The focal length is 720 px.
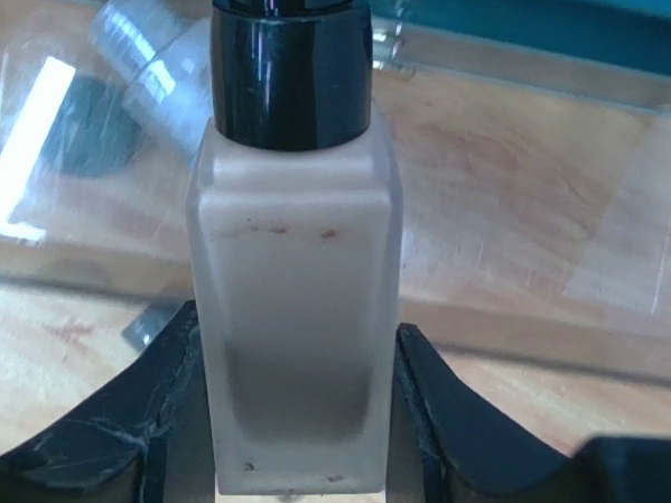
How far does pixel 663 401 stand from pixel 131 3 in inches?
13.04

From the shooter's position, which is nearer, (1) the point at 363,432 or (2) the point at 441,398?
(2) the point at 441,398

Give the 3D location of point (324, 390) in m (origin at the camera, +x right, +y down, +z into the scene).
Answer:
(-0.002, 0.023, 0.123)

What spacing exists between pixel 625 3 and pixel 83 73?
0.803ft

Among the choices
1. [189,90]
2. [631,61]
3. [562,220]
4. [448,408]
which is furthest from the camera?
[562,220]

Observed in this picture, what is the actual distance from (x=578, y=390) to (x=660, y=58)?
18.1 cm

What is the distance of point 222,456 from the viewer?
0.429 feet

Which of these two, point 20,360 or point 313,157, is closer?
point 313,157

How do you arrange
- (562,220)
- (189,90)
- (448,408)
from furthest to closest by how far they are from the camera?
(562,220) > (189,90) > (448,408)

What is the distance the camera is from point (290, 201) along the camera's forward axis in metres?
0.101

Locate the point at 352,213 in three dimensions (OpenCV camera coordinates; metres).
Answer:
(0.002, -0.005, 0.102)

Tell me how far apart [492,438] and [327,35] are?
5.5 cm

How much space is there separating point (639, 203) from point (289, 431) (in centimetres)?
30.4

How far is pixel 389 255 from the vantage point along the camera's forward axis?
108mm

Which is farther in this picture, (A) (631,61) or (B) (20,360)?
(B) (20,360)

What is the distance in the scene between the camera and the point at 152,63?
9.04 inches

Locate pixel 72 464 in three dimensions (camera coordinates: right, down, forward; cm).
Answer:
(-2.6, 2.1, 7.1)

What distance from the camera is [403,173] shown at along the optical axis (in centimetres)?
36.2

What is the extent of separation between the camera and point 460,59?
1.175ft

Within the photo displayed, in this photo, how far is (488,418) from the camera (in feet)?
0.300

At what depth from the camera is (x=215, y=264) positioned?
107 millimetres

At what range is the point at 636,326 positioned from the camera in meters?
0.385

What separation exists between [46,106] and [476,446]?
0.316m
